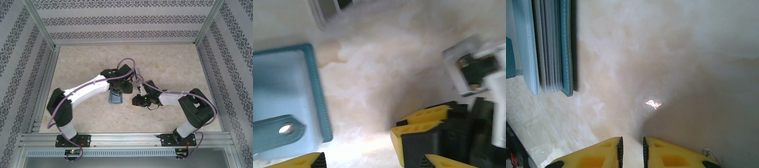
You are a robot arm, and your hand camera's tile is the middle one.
[INFO] gripper advance to level with the grey rack at x=316, y=1: 5.5 in
[INFO] measured fingertip distance to the card holder at x=271, y=105: 5.2 in
[INFO] sideways and up-down end effector shift to the grey rack at x=316, y=1: left by 2.2 in, up by 2.7 in
